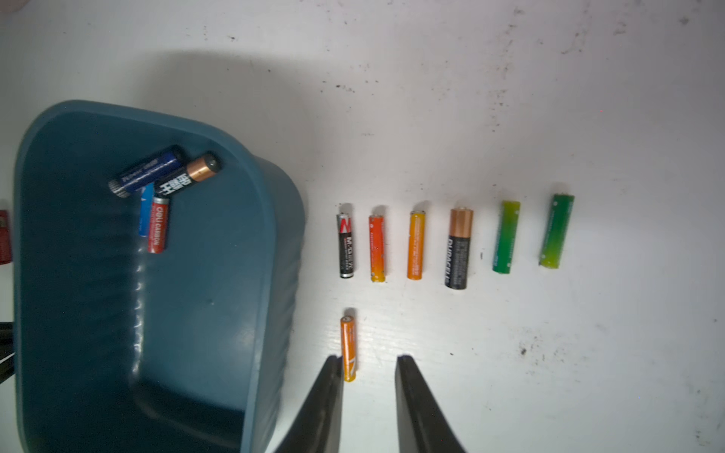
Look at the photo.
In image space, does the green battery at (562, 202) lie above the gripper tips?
Yes.
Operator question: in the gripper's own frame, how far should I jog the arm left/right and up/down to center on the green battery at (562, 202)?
4.7 inches right / 1.3 inches up.
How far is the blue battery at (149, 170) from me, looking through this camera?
7.2 inches.
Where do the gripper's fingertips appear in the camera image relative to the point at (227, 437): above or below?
Above.
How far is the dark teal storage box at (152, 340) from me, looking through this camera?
8.6 inches.
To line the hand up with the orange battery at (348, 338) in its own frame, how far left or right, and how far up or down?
0.4 inches left / 2.4 inches down.
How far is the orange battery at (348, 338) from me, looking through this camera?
7.1 inches.
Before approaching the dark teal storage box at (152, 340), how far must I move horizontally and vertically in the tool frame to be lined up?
7.1 inches left / 3.6 inches down.
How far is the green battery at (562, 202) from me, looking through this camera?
5.9 inches.
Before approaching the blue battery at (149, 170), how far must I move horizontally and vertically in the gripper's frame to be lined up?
6.1 inches left / 1.5 inches up.
